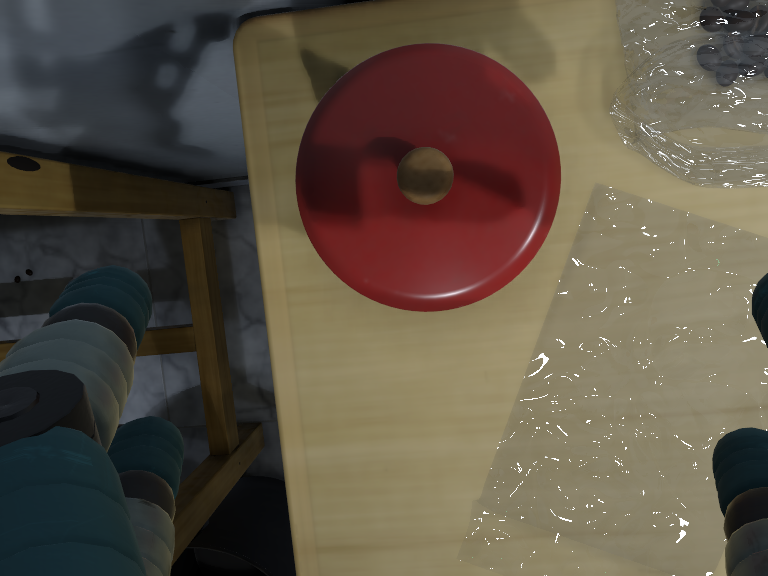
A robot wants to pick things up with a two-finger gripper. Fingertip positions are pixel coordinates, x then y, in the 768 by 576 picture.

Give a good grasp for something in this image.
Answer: [[294, 214], [564, 156]]

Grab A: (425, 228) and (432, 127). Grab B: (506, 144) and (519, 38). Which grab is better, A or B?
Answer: A

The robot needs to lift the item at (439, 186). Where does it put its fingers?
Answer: [[358, 191], [491, 164]]

